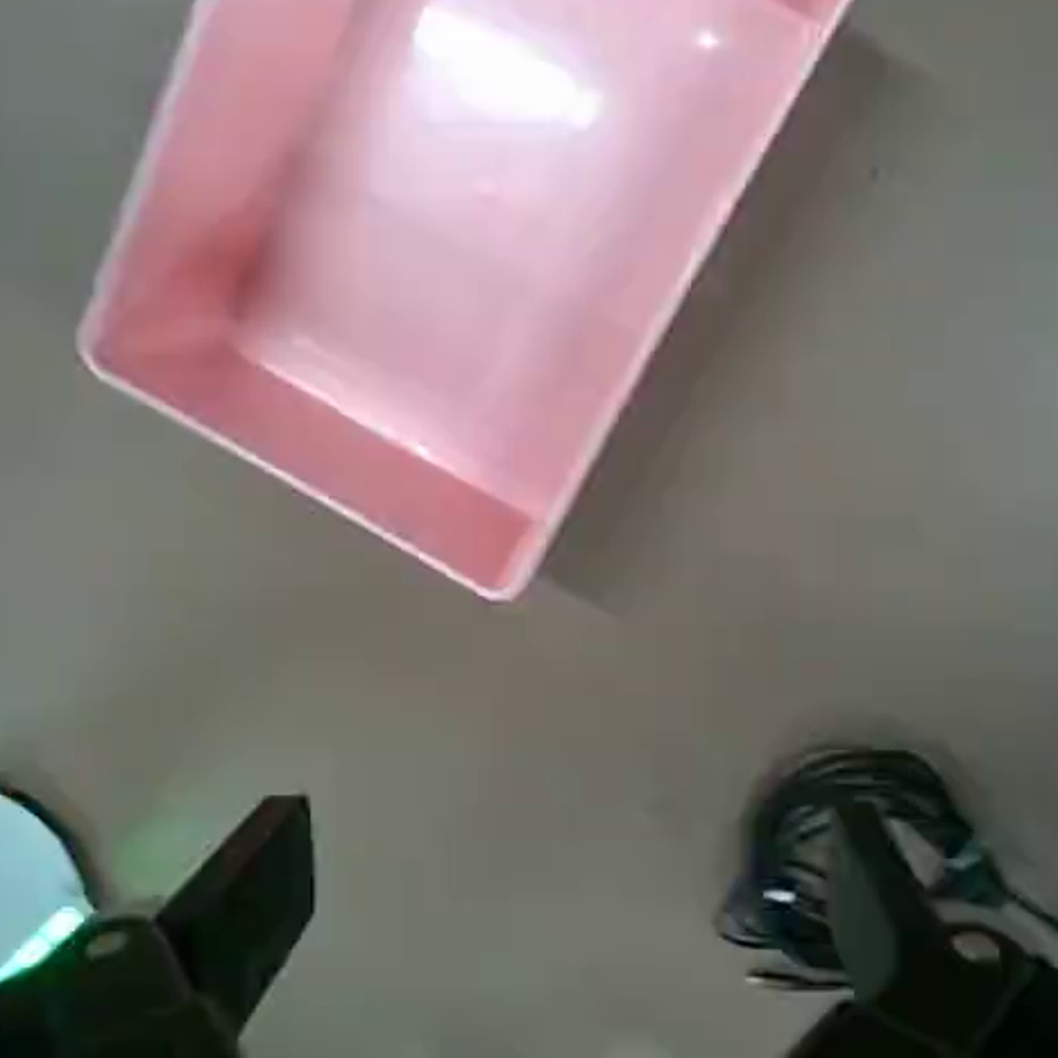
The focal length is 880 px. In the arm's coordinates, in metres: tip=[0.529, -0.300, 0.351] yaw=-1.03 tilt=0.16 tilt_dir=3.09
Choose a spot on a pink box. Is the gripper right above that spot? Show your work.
Pink box: at (461, 241)
Going straight down, the gripper lands at: (673, 458)
Error right in the picture ≈ -0.115 m
Error up in the picture ≈ 0.117 m
Picture right, in the arm's axes = (cos(yaw), sin(yaw)) = (cos(-1.03), sin(-1.03)) = (0.515, -0.857)
Picture up, in the arm's axes = (-sin(yaw), cos(yaw)) = (0.857, 0.515)
Move = error right × picture right + error up × picture up = -0.115 × (0.515, -0.857) + 0.117 × (0.857, 0.515) = (0.041, 0.159) m
Goal = tip + move = (0.529, -0.300) + (0.041, 0.159) = (0.570, -0.141) m
Length of the move = √(0.041² + 0.159²) = 0.164 m
Lined up (within 0.02 m)? 0.164 ≥ 0.02, so no
